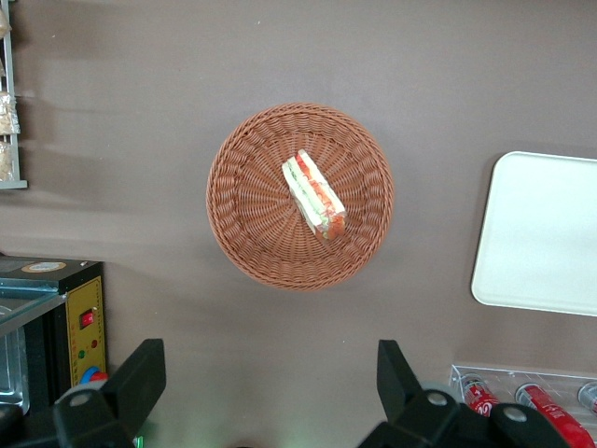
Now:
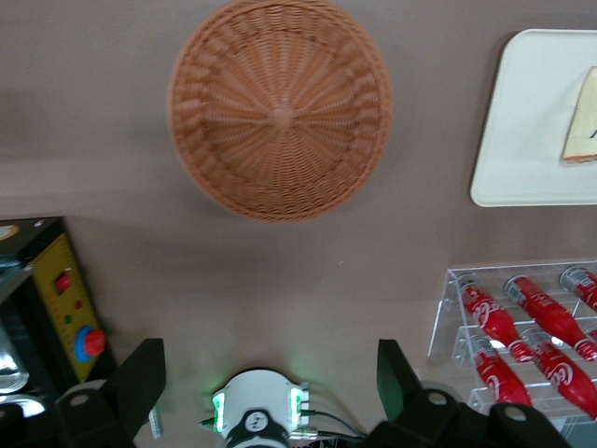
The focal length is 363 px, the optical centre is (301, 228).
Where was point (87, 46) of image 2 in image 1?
[158, 131]
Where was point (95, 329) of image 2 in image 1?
[102, 372]
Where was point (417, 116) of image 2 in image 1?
[419, 211]
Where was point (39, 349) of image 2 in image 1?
[49, 376]
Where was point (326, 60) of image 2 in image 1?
[342, 157]
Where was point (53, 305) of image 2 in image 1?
[73, 337]
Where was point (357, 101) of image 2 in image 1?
[366, 192]
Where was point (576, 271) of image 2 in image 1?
[594, 387]
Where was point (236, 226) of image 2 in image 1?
[249, 291]
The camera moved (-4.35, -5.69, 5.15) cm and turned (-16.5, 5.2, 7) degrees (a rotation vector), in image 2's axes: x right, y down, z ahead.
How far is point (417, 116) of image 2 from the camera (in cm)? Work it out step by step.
Same point in image 1: (419, 211)
Lens distortion: small
Corrected for the turn = (419, 211) rotated by (16.5, -5.2, -7) degrees = (380, 91)
Shift in x = 380 − 417 = -37 px
Pixels from centre = 380 − 301 = 79 px
Depth = (focal length × move right − pixels from centre × move ahead) / shift = (363 × (-4.35) − 79 × 5.15) / (-37) = (-1579.05 − 406.85) / (-37) = -1985.9 / (-37) = 53.7 cm
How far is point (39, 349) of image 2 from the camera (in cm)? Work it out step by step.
Same point in image 1: (49, 376)
Lens distortion: small
Corrected for the turn = (49, 376) rotated by (16.5, -5.2, -7) degrees = (35, 300)
Shift in y = 300 − 349 = -49 px
Pixels from centre = 300 − 228 = 72 px
Depth = (focal length × move down − pixels from centre × move ahead) / shift = (363 × (-5.69) − 72 × 5.15) / (-49) = (-2065.47 − 370.8) / (-49) = -2436.27 / (-49) = 49.7 cm
